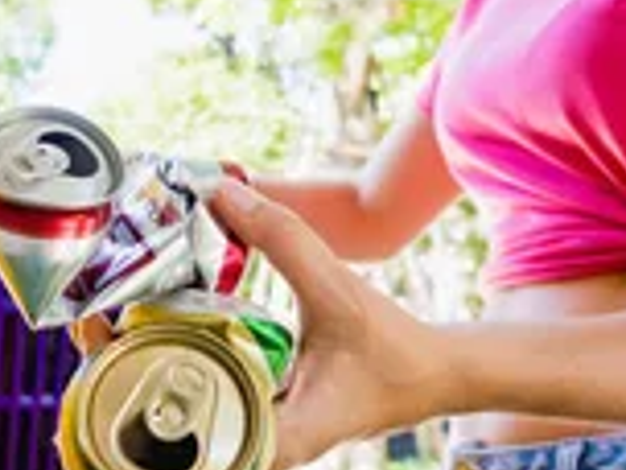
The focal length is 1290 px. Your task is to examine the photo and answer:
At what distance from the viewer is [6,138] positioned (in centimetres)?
47

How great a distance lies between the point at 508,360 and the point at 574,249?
314 millimetres

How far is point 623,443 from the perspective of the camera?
77 cm

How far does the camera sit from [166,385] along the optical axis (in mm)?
439

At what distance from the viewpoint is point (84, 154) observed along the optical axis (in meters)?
0.48

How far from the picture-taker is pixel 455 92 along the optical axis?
0.97 meters

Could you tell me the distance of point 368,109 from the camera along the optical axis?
22.0 feet

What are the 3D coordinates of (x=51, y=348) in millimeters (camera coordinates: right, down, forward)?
(-169, 73, 818)

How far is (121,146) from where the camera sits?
0.49m

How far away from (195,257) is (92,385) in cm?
8

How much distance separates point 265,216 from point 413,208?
0.70m

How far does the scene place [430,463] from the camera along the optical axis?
8.02m

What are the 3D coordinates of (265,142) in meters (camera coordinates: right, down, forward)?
(-0.33, -0.60, 8.56)

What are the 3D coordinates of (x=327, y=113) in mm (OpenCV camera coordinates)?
(64, -643, 7057)

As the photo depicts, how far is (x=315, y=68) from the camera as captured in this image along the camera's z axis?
21.6 feet
